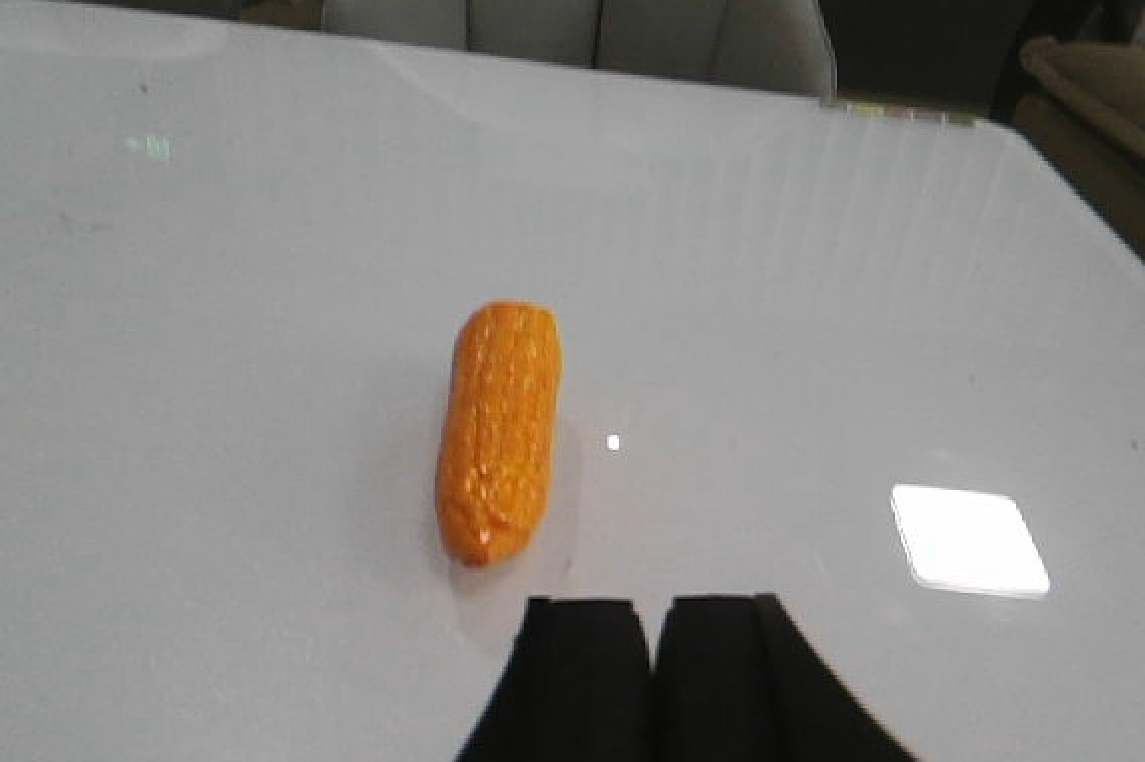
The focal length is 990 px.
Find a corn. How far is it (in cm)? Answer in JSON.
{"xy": [498, 426], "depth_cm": 34.9}
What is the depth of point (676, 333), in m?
0.500
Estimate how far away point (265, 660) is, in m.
0.302
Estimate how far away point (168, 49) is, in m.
0.771
